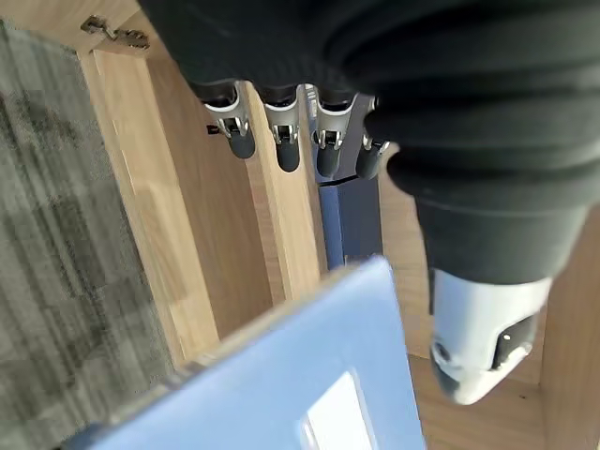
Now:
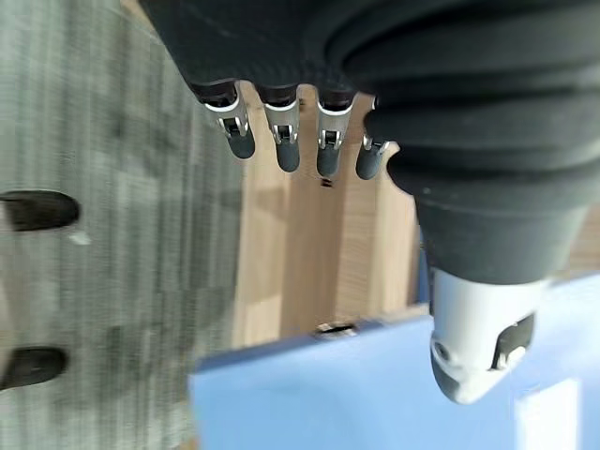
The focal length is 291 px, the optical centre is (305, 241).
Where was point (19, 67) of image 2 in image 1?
out of view
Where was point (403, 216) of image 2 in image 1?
hidden
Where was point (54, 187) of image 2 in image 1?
out of view
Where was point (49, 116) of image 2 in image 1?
out of view
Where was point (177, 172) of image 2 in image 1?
[7, 161]
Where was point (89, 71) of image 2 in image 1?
out of view
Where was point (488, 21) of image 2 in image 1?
on the gripper
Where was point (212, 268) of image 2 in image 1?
[105, 262]
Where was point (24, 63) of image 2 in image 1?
out of view
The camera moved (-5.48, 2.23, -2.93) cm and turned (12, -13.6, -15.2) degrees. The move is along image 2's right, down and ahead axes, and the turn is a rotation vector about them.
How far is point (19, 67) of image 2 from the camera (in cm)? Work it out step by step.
In image 1: out of view, so can't triangulate
Depth by eye ≈ 49.2 cm
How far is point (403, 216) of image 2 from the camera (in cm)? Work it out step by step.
In image 1: hidden, so can't triangulate
Depth by eye ≈ 47.5 cm
